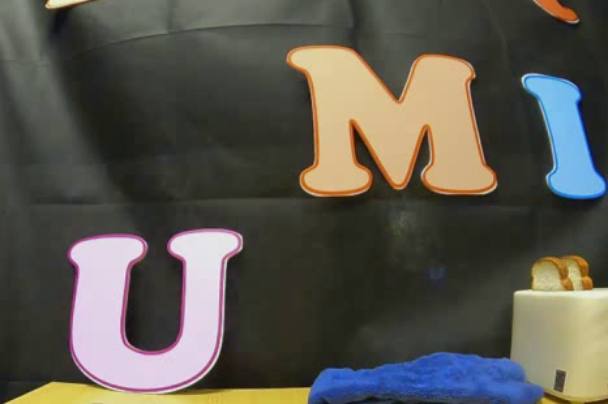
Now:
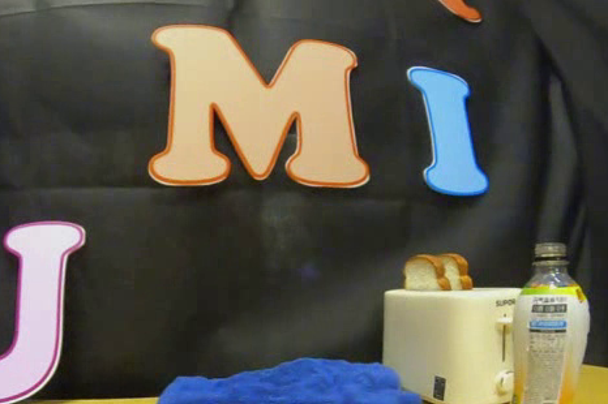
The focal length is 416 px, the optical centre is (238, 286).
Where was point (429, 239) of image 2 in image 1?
[553, 242]
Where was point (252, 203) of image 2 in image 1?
[391, 211]
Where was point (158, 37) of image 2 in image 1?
[293, 58]
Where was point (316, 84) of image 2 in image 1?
[441, 96]
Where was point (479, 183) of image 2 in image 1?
[597, 186]
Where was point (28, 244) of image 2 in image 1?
[190, 249]
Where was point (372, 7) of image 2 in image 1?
[476, 14]
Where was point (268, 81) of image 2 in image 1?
[397, 96]
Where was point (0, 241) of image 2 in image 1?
[164, 247]
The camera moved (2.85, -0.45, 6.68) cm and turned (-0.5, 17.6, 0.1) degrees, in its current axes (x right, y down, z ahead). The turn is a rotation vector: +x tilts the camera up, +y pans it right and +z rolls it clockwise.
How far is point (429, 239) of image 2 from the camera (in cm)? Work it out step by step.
Same point in image 1: (553, 242)
Lens distortion: too large to triangulate
Estimated depth: about 69.2 cm
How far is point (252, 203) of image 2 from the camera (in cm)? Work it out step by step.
Same point in image 1: (391, 211)
Lens distortion: too large to triangulate
Estimated depth: about 62.5 cm
